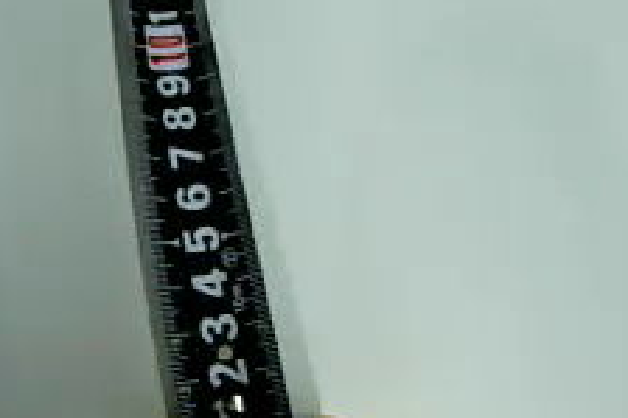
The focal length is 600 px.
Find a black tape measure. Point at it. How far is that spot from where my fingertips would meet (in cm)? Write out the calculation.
Where the fingertips would meet: at (261, 399), depth ≈ 12.5 cm
Black tape measure: at (206, 290), depth ≈ 11.4 cm
Ahead = object depth − fingertip depth = 11.4 − 12.5 = -1.1 cm
Right of the fingertips ≈ -1.1 cm
Down from the fingertips ≈ -3.0 cm
Straight-line distance = √(ahead² + right² + down²) = √((-1.1)² + (-1.1)² + (-3.0)²) = 3.4 cm
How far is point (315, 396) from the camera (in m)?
0.128
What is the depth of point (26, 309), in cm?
13.6
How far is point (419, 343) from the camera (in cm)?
13.1
